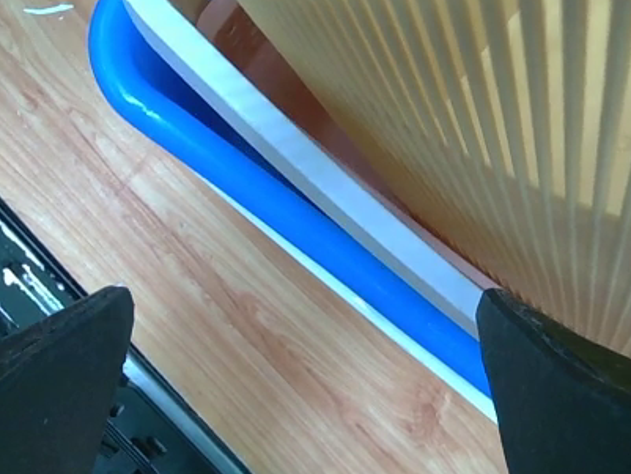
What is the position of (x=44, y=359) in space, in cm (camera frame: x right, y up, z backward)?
(-4.7, -2.1, -10.7)

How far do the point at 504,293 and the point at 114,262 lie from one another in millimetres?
332

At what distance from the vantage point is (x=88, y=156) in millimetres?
423

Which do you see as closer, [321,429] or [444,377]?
[444,377]

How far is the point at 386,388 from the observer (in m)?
0.420

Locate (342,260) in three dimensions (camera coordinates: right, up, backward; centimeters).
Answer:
(1.1, -1.0, -25.6)

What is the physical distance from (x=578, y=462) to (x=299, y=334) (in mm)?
333

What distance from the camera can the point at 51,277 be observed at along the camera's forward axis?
41.5cm

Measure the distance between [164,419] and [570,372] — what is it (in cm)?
35.7

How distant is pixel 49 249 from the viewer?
417mm

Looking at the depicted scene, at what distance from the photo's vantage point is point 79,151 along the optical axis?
42.3cm

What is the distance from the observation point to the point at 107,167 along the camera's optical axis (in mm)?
423

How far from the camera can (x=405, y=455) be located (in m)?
0.417

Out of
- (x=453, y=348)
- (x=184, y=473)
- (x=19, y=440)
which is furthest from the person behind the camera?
(x=184, y=473)

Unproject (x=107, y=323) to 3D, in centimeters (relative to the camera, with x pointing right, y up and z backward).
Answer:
(-4.6, -1.9, -13.7)

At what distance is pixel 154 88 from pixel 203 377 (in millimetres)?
219

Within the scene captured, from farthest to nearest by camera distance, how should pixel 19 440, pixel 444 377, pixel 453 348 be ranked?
1. pixel 444 377
2. pixel 453 348
3. pixel 19 440

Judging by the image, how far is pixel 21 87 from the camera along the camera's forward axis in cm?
42.4

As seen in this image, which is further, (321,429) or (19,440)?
(321,429)

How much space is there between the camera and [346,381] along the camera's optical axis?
16.49 inches

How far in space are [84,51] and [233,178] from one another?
0.238m

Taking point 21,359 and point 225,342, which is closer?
point 21,359

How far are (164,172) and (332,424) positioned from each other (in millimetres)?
207
